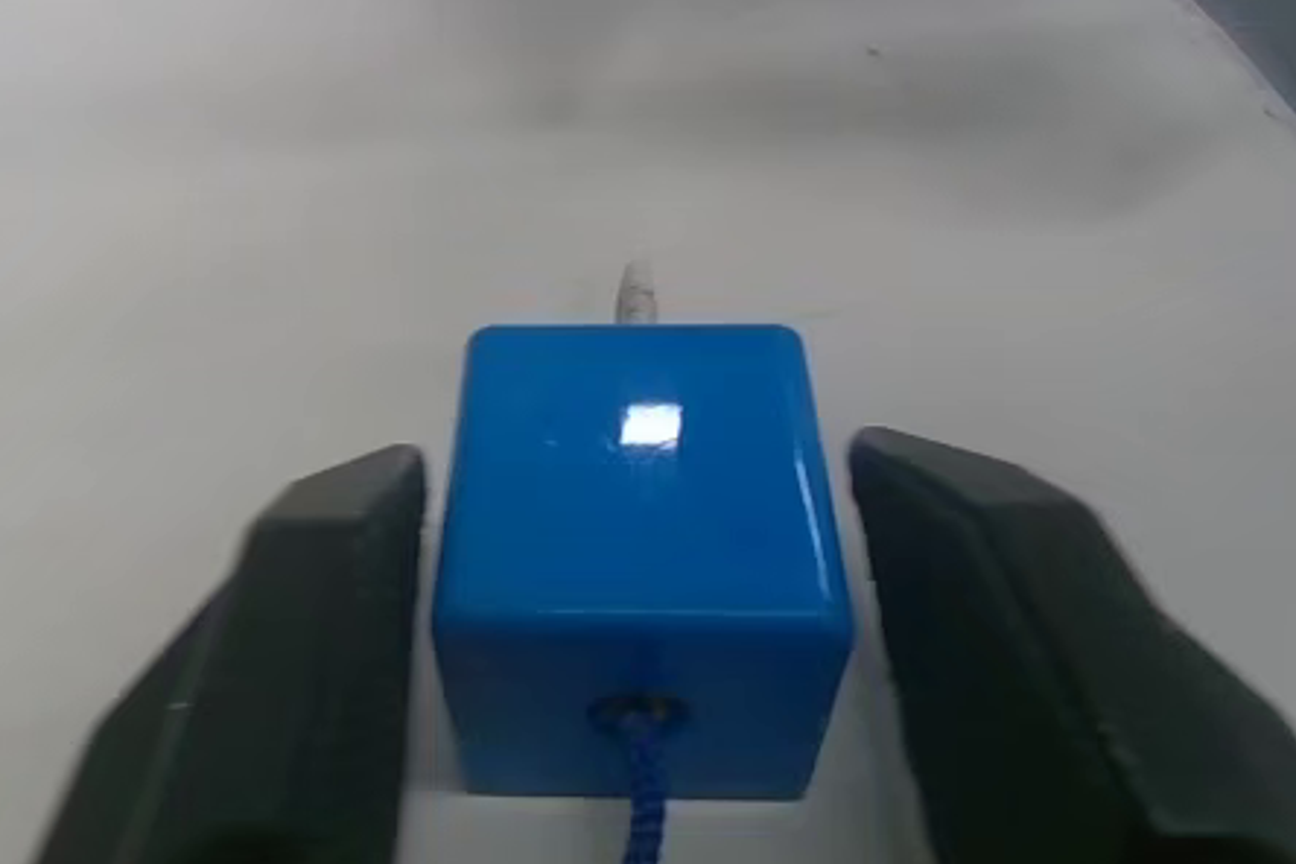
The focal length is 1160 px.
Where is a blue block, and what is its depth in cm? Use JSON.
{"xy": [637, 547], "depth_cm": 8.3}
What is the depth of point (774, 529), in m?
0.083
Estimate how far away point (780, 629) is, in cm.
7.8
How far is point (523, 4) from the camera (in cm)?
18.2
